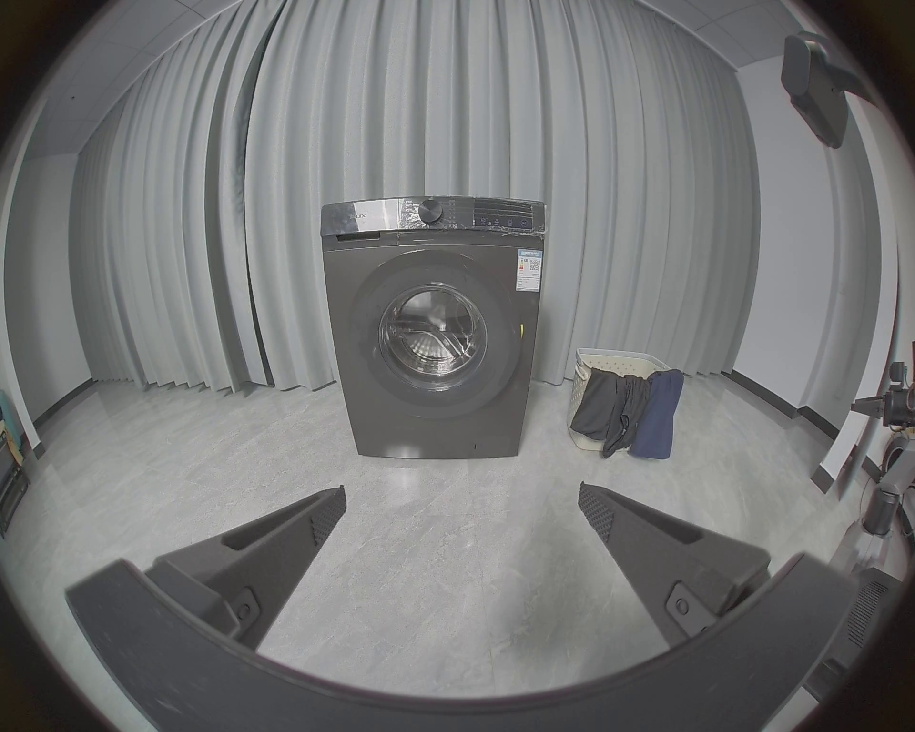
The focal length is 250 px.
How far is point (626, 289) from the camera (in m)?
1.181
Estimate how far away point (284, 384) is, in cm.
128.0
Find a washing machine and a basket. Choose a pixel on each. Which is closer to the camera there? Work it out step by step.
Washing machine: at (433, 280), depth ~ 61.9 cm
Basket: at (621, 362), depth ~ 96.2 cm
Compare the depths: 61.9 < 96.2
Closer: washing machine
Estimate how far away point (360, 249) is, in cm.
57.7
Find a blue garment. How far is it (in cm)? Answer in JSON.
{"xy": [653, 441], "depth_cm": 72.9}
